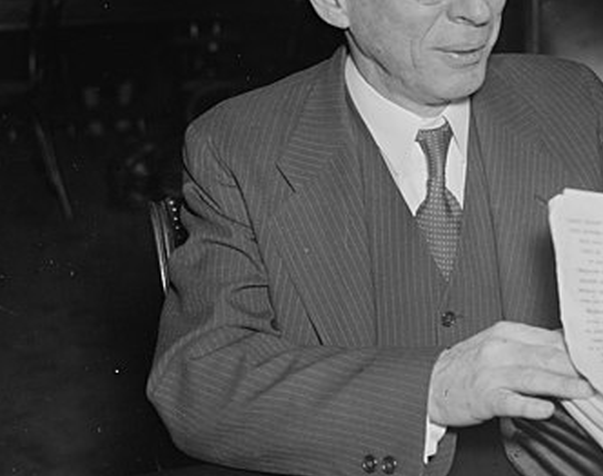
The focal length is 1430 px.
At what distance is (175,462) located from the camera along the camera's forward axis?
204 cm

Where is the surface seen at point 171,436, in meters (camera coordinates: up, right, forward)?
(-0.24, -0.16, 1.80)

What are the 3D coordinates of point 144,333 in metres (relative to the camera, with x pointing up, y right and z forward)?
(-0.16, -0.26, 2.39)

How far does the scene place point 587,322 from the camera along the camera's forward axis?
58.8 inches

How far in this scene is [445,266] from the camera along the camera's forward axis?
203 cm

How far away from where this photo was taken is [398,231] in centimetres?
201

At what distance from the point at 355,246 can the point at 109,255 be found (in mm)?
3508

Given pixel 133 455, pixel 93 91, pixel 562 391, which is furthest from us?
pixel 93 91

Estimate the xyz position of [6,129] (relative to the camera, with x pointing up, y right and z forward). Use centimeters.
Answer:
(49, -132, 660)

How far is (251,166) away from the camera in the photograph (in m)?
1.96

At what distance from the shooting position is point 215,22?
6.03m

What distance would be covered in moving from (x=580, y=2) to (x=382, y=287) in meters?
1.05

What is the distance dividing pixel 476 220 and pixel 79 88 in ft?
13.8

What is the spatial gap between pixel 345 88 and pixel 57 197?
13.1 feet

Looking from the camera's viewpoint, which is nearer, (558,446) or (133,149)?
(558,446)

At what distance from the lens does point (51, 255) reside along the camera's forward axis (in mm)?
5441

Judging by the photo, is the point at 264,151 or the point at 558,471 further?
the point at 264,151

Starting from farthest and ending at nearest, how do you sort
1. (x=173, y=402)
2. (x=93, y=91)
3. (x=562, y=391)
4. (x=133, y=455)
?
(x=93, y=91)
(x=133, y=455)
(x=173, y=402)
(x=562, y=391)

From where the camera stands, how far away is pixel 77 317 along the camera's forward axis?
4.86 metres

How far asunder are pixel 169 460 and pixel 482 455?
0.56 m

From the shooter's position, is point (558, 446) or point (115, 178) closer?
point (558, 446)

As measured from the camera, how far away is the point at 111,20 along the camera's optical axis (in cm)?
618

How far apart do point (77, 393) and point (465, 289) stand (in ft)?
7.88
